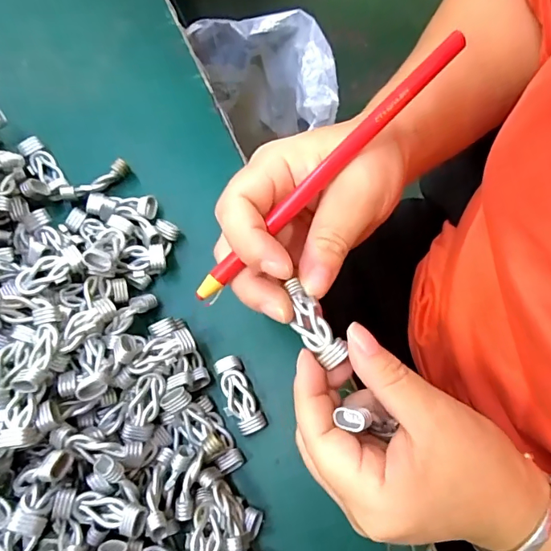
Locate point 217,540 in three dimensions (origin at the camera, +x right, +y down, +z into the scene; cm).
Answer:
(-2.9, 13.6, 22.5)

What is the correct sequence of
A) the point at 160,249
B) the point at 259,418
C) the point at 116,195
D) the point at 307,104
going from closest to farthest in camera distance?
the point at 259,418, the point at 160,249, the point at 116,195, the point at 307,104

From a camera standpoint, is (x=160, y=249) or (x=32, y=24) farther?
(x=32, y=24)

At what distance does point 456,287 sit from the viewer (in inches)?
11.34

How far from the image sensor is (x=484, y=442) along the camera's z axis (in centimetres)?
17.8

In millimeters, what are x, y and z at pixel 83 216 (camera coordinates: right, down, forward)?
(-119, -35, 308)

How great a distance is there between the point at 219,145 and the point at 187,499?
0.22 metres

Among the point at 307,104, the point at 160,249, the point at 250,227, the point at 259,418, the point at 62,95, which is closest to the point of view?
the point at 250,227

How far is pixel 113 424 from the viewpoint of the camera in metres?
0.25

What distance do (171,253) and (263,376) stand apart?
9.9cm

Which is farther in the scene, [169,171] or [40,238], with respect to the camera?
[169,171]

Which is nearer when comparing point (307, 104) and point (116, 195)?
point (116, 195)

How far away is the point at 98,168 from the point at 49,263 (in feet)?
0.29

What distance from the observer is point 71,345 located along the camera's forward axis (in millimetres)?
251

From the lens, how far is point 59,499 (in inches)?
8.93

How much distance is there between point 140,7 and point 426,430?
0.36 metres

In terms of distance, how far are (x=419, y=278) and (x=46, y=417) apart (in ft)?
0.89

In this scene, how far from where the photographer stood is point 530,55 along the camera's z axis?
27.4 centimetres

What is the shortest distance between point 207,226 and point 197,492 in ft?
0.53

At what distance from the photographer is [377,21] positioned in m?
1.21

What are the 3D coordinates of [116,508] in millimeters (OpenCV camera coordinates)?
(-78, 118, 228)

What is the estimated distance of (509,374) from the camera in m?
0.25

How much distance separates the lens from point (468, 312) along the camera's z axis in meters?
0.28
